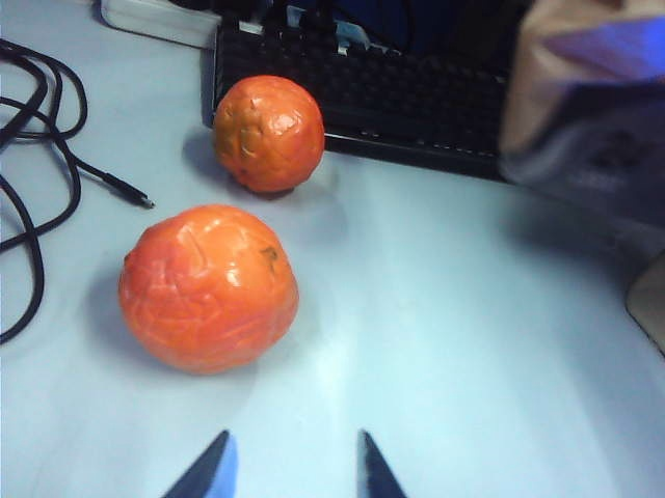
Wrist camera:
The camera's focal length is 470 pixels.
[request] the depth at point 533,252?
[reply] 39.5 cm
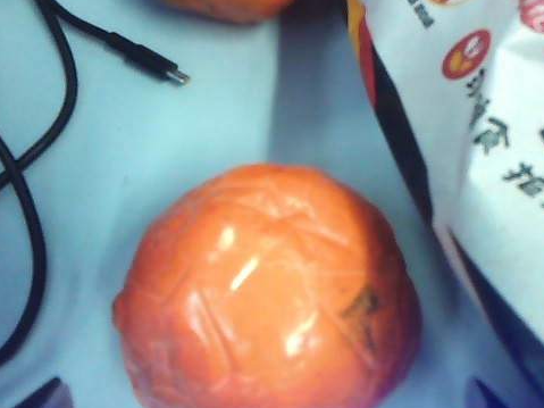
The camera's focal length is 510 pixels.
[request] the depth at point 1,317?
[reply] 18.0 cm
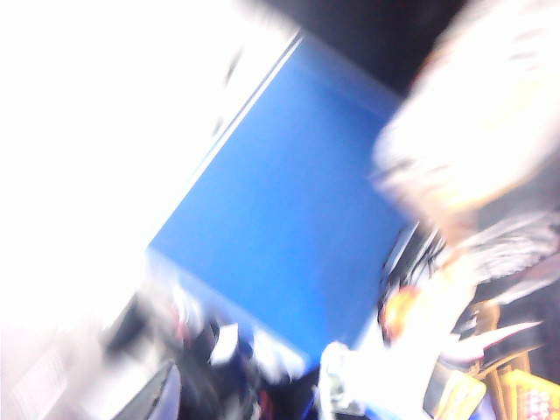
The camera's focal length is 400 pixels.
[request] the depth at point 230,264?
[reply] 66.3 cm
